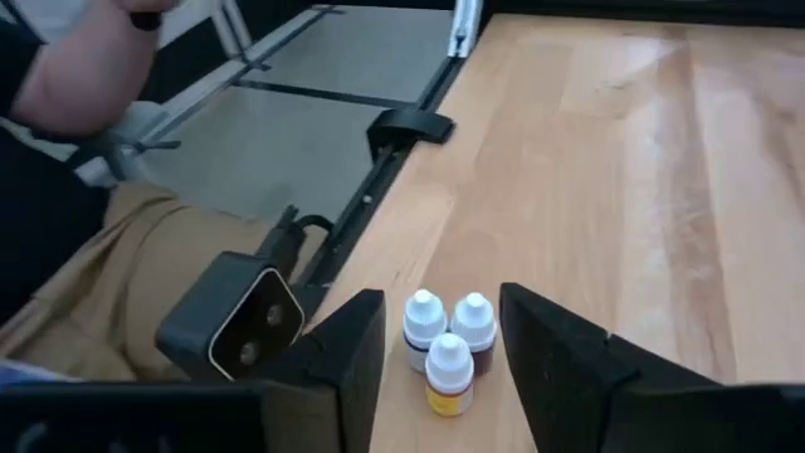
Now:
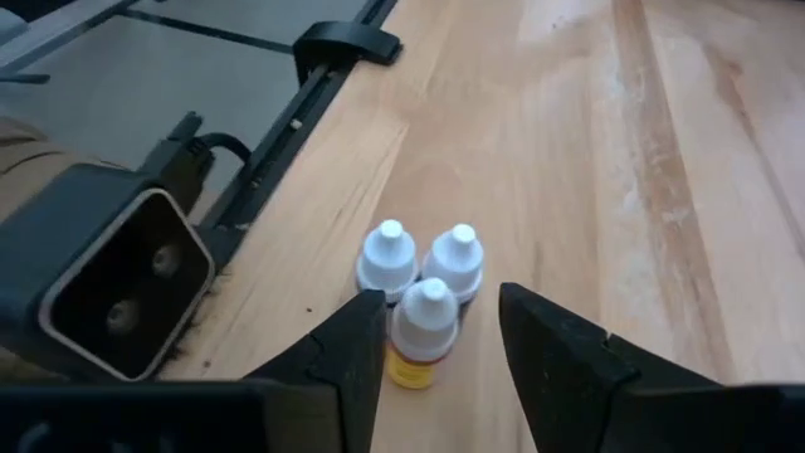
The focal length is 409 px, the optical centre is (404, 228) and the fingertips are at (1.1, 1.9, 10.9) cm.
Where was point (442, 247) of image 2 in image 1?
[462, 309]
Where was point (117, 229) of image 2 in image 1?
[248, 295]
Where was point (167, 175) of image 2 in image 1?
[276, 255]
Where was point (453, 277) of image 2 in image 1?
[470, 331]
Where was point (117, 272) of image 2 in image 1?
[247, 324]
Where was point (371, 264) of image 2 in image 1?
[411, 320]
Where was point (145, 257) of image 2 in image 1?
[262, 312]
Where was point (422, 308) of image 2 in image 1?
[445, 353]
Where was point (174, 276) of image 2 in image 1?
[279, 325]
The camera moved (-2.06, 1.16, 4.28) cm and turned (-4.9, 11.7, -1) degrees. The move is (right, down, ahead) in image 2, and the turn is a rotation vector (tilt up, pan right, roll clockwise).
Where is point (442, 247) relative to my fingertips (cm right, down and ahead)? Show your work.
In image 1: (462, 309)
Lens distortion: small
Corrected for the turn = (462, 309) rotated by (4.9, -11.7, 1) degrees = (377, 273)
Disparity in x = 377 - 442 = -65 px
Pixels from centre = 377 - 404 = -27 px
Depth = (focal length × move right - pixels from centre × move ahead) / disparity = (409 × (-2.06) - (-27) × 4.28) / (-65) = (-842.54 - (-115.56)) / (-65) = -726.98 / (-65) = 11.2 cm
Right of the camera = (x - centre x) × depth / focal length = (442 - 404) × 11.2 / 409 = 1.0 cm
Down from the camera = (y - centre y) × depth / focal length = (247 - 228) × 11.2 / 409 = 0.5 cm
From the fingertips = (right, down, depth) - fingertips = (1.0, 0.5, 11.2) - (1.1, 1.9, 10.9) = (-0.1, -1.4, 0.3) cm
Between the fingers? maybe
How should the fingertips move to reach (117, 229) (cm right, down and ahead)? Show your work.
In image 1: (248, 295)
Lens distortion: small
Corrected for the turn = (248, 295) rotated by (4.9, -11.7, 1) degrees = (144, 261)
Disparity in y = 261 - 229 = 32 px
Pixels from centre = 261 - 228 = 33 px
Depth = (focal length × move down - pixels from centre × move ahead) / disparity = (409 × 1.16 - 33 × 4.28) / 32 = (474.44 - 141.24) / 32 = 333.2 / 32 = 10.4 cm
Right of the camera = (x - centre x) × depth / focal length = (117 - 404) × 10.4 / 409 = -7.3 cm
Down from the camera = (y - centre y) × depth / focal length = (229 - 228) × 10.4 / 409 = 0.0 cm
From the fingertips = (right, down, depth) - fingertips = (-7.3, 0.0, 10.4) - (1.1, 1.9, 10.9) = (-8.4, -1.9, -0.5) cm
Between the fingers? no
